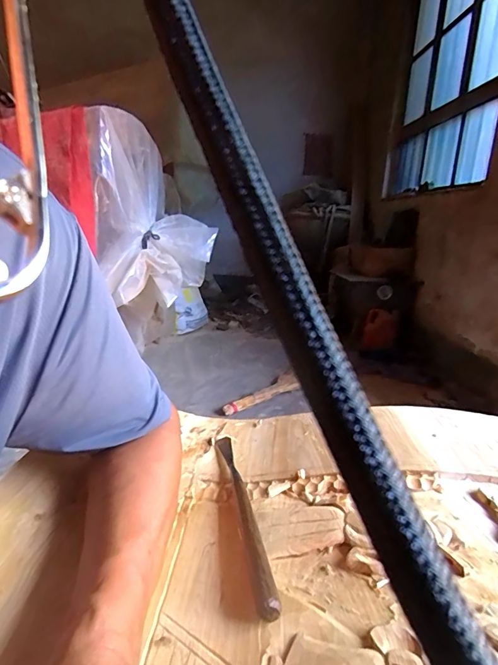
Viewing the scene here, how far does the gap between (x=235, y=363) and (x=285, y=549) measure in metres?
2.08

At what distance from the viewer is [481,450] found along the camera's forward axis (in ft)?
1.43

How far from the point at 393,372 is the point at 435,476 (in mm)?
1900

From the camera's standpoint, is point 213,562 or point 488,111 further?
point 488,111

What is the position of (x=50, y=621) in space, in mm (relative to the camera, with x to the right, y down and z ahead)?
(-137, 198, 277)

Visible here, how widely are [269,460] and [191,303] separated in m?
2.48

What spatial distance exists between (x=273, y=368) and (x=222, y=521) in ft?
6.35

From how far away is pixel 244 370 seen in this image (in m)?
2.30

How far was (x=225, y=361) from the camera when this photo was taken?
2440 millimetres

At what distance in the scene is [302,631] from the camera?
10.44 inches

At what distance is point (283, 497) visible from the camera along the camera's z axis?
0.40m

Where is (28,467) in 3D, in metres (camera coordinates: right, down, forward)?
(-0.221, 0.135, 0.404)

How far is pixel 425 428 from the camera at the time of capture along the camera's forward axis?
0.48 metres

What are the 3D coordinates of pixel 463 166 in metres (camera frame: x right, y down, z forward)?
(1.297, -1.004, 2.438)

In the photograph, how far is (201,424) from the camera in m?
0.56

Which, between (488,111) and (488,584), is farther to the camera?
(488,111)

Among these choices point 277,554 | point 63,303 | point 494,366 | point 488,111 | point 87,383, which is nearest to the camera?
point 63,303

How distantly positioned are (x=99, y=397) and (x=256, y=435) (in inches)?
10.33

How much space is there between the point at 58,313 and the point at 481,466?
1.353 ft

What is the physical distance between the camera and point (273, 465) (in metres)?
0.46

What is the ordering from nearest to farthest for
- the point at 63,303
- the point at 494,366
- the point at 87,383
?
the point at 63,303
the point at 87,383
the point at 494,366

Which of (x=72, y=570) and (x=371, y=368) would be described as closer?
(x=72, y=570)

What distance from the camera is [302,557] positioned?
0.33 m
